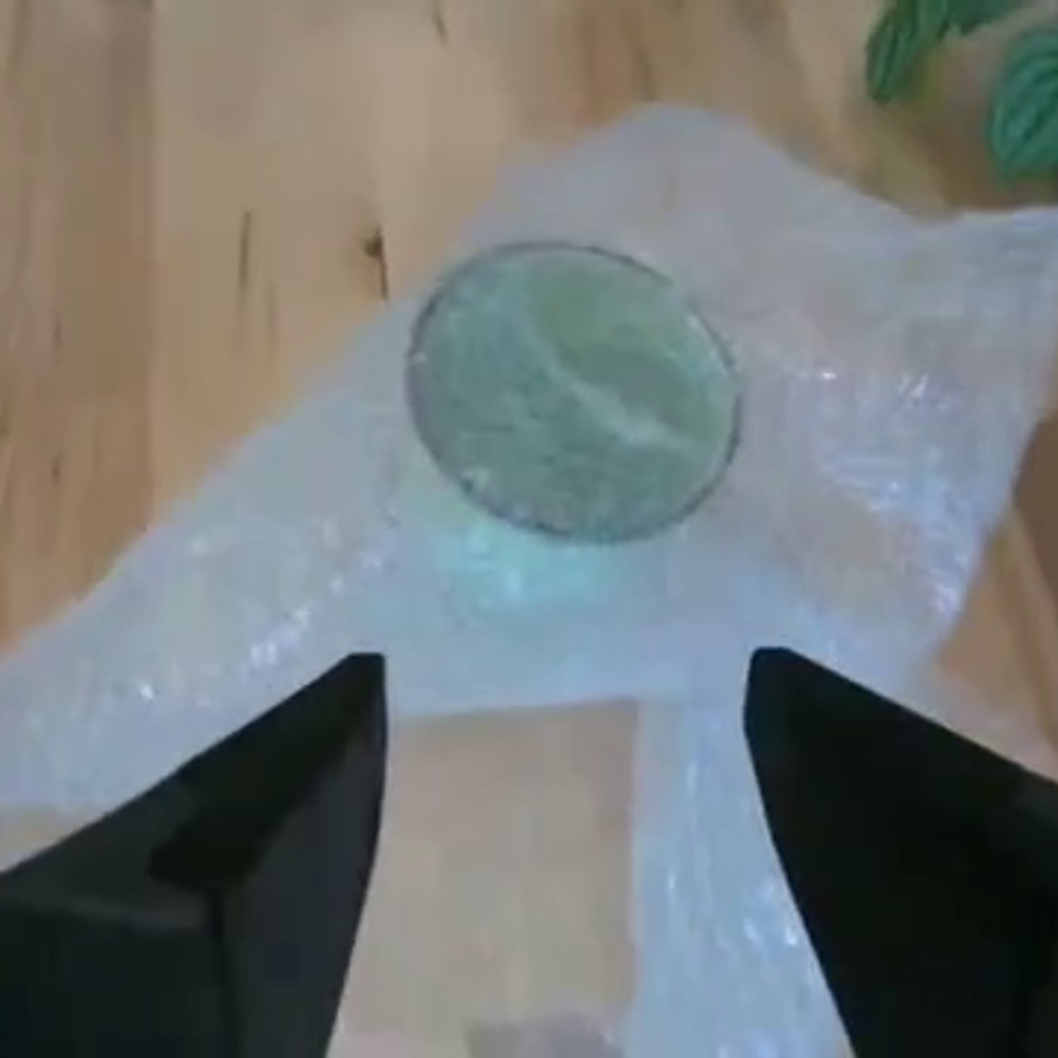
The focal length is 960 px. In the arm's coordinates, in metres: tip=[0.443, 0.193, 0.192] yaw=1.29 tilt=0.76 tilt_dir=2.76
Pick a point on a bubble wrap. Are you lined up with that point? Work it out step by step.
Bubble wrap: at (886, 312)
Where the gripper would land if lowered vertically: (460, 839)
Offset right in the picture ≈ 0.177 m
Offset up in the picture ≈ 0.215 m
Picture right, in the arm's axes = (cos(yaw), sin(yaw)) = (cos(1.29), sin(1.29)) = (0.277, 0.961)
Picture up, in the arm's axes = (-sin(yaw), cos(yaw)) = (-0.961, 0.277)
Move = offset right × picture right + offset up × picture up = 0.177 × (0.277, 0.961) + 0.215 × (-0.961, 0.277) = (-0.158, 0.230) m
Goal = tip + move = (0.443, 0.193) + (-0.158, 0.230) = (0.285, 0.423) m
Distance to move = √((-0.158)² + 0.230²) = 0.279 m
Lined up (within 0.02 m)? 0.279 ≥ 0.02, so no
